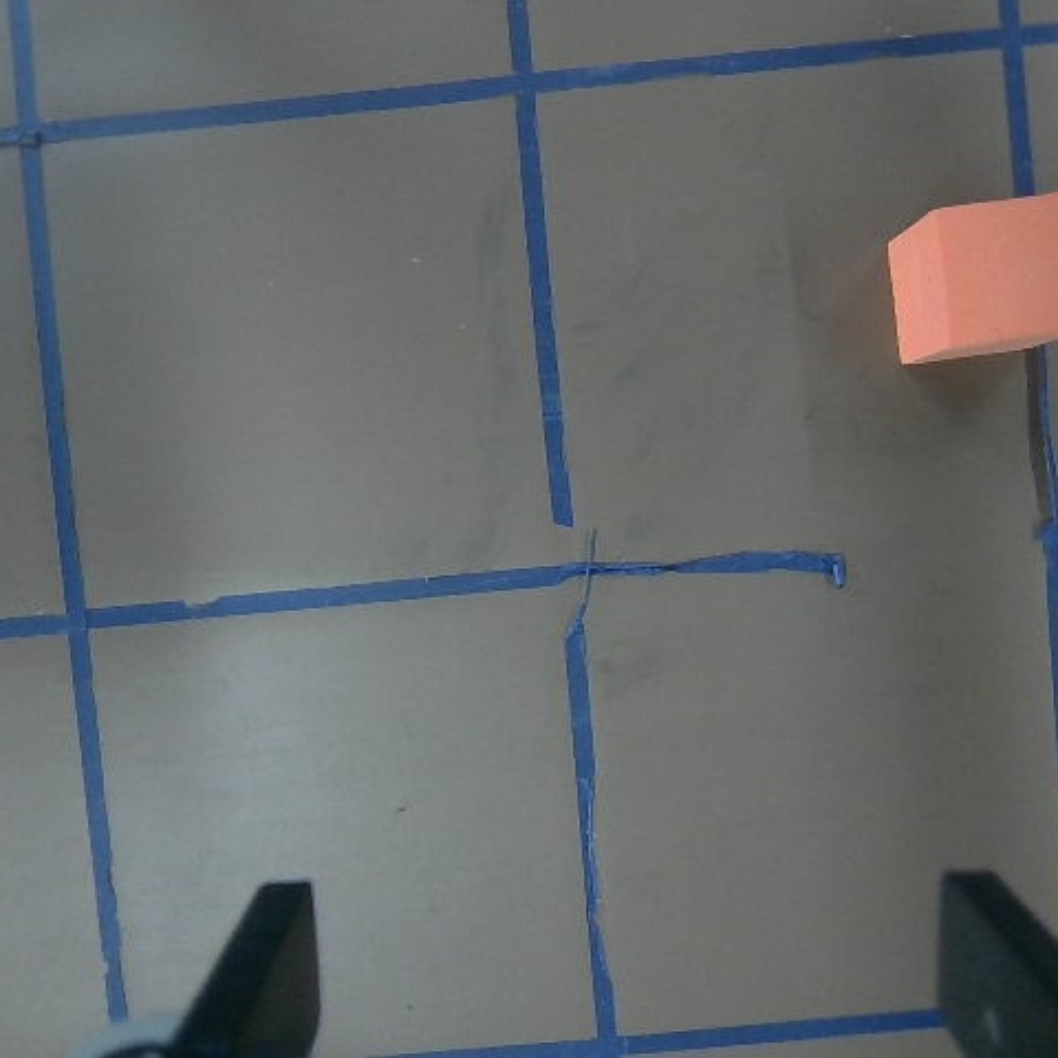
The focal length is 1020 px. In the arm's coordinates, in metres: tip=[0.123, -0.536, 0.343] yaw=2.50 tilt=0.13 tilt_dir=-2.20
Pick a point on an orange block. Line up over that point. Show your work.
Orange block: at (988, 276)
Going straight down, the gripper lands at: (578, 668)
Offset right in the image ≈ 0.178 m
Offset up in the image ≈ 0.170 m
Image right, in the arm's axes = (cos(yaw), sin(yaw)) = (cos(2.50), sin(2.50)) = (-0.801, 0.598)
Image up, in the arm's axes = (-sin(yaw), cos(yaw)) = (-0.598, -0.801)
Move = offset right * image right + offset up * image up = 0.178 * (-0.801, 0.598) + 0.170 * (-0.598, -0.801) = (-0.244, -0.030) m
Goal = tip + move = (0.123, -0.536) + (-0.244, -0.030) = (-0.121, -0.566) m
Distance to move = sqrt((-0.244)^2 + (-0.030)^2) = 0.246 m
Lined up before moving (within 0.02 m)? 0.246 >= 0.02, so no
